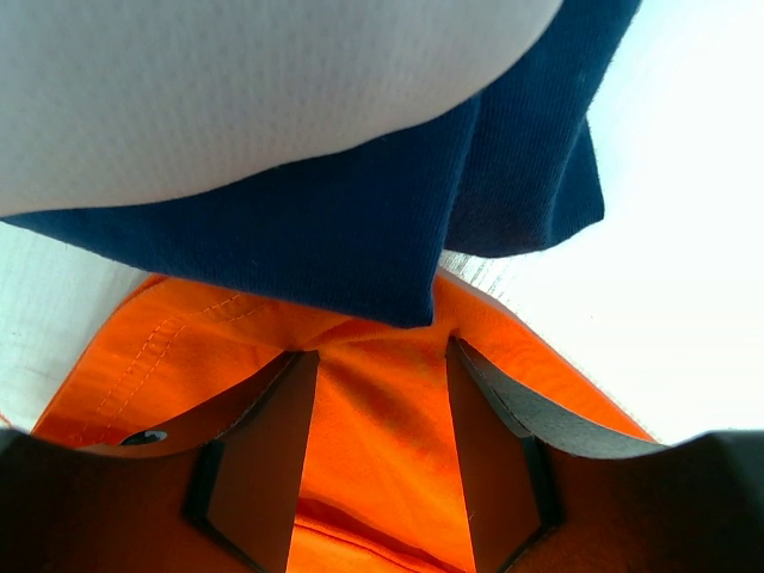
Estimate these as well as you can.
For the white t-shirt @ column 239, row 84 to end up horizontally centred in the image, which way sideways does it need to move?
=> right
does moving the white t-shirt @ column 239, row 84 to the navy blue t-shirt @ column 358, row 227 mean bringing it closer to the camera or farther from the camera?
=> farther
